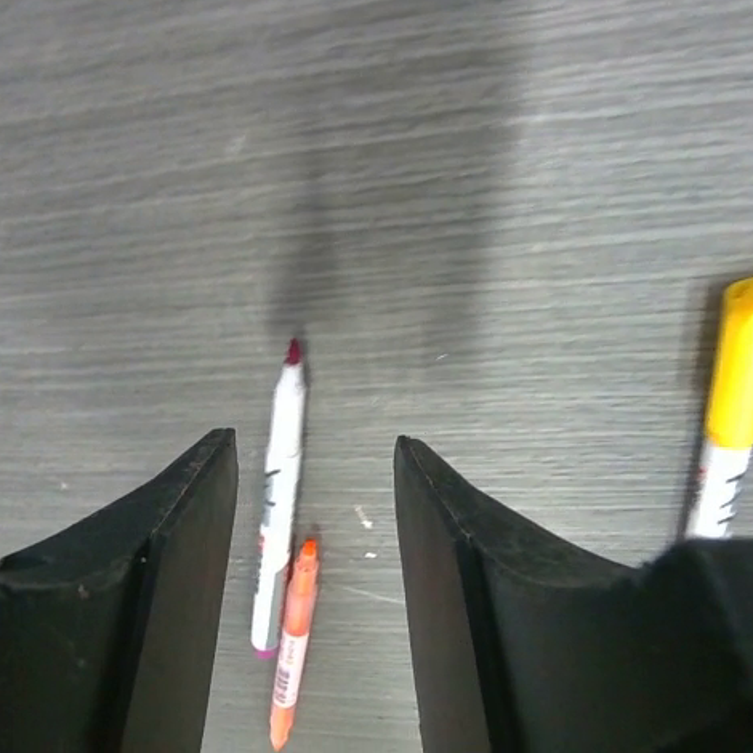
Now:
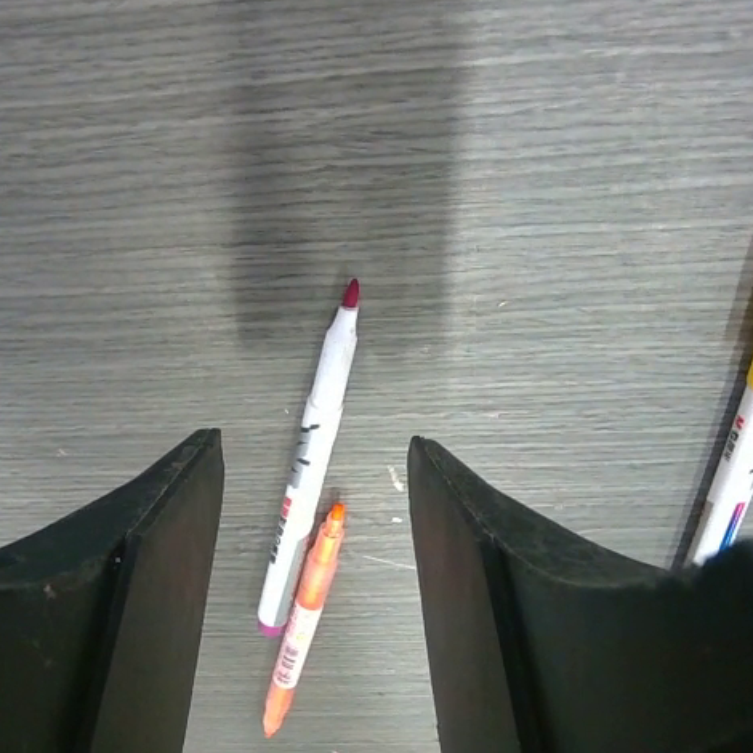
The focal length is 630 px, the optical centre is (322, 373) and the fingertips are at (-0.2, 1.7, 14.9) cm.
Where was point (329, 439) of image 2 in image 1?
[290, 482]
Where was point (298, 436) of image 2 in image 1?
[263, 480]
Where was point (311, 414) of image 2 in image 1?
[271, 460]
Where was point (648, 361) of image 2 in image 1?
[599, 410]
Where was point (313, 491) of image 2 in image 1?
[283, 529]
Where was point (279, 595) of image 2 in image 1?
[266, 621]
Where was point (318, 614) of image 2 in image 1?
[304, 640]
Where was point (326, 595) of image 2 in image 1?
[309, 623]
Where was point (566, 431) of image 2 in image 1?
[525, 477]
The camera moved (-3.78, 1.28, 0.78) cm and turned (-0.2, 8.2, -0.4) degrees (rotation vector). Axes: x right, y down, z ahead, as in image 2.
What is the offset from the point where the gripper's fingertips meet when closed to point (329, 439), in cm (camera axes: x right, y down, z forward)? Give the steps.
Match in image 1: (290, 482)
Lens distortion: small
With the camera's turn undone = (290, 482) rotated by (0.2, -8.2, 0.4) degrees = (198, 481)
Parallax in x = 198 − 329 = -131 px
Pixels from centre = 198 − 322 = -124 px
Depth = (focal length × move right − pixels from centre × move ahead) ÷ parallax = (630 × (-3.78) − (-124) × 0.78) ÷ (-131) = (-2381.4 − (-96.72)) ÷ (-131) = -2284.68 ÷ (-131) = 17.4 cm
Right of the camera = (x − centre x) × depth ÷ focal length = (329 − 322) × 17.4 ÷ 630 = 0.2 cm
Down from the camera = (y − centre y) × depth ÷ focal length = (439 − 373) × 17.4 ÷ 630 = 1.8 cm
From the fingertips = (right, down, depth) − fingertips = (0.2, 1.8, 17.4) − (-0.2, 1.7, 14.9) = (0.4, 0.1, 2.5) cm
If I closed now, would that point be between the fingertips? no
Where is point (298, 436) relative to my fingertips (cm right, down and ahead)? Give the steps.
Match in image 1: (263, 480)
Lens distortion: small
With the camera's turn undone = (263, 480) rotated by (0.2, -8.2, 0.4) degrees = (169, 480)
Parallax in x = 169 − 298 = -129 px
Pixels from centre = 169 − 322 = -153 px
Depth = (focal length × move right − pixels from centre × move ahead) ÷ parallax = (630 × (-3.78) − (-153) × 0.78) ÷ (-129) = (-2381.4 − (-119.34)) ÷ (-129) = -2262.06 ÷ (-129) = 17.5 cm
Right of the camera = (x − centre x) × depth ÷ focal length = (298 − 322) × 17.5 ÷ 630 = -0.7 cm
Down from the camera = (y − centre y) × depth ÷ focal length = (436 − 373) × 17.5 ÷ 630 = 1.8 cm
From the fingertips = (right, down, depth) − fingertips = (-0.7, 1.8, 17.5) − (-0.2, 1.7, 14.9) = (-0.5, 0.1, 2.6) cm
If I closed now, would that point be between the fingertips? no
